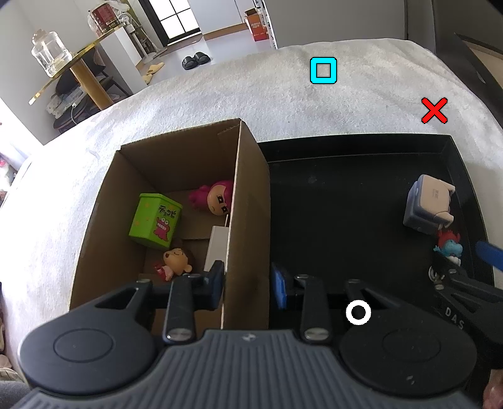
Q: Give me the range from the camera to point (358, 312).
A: The depth is 0.067 m.
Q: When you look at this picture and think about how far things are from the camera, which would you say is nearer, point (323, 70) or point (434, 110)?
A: point (434, 110)
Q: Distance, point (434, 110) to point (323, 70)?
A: The distance is about 0.235 m.
